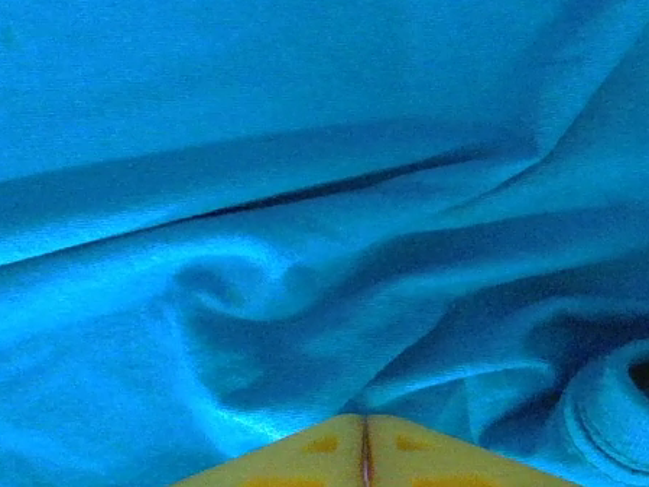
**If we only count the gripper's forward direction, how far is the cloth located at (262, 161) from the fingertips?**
Approximately 7.9 cm.

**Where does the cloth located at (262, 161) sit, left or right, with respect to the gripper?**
Left.

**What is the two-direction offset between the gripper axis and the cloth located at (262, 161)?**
Left 2.7 cm / up 2.1 cm.

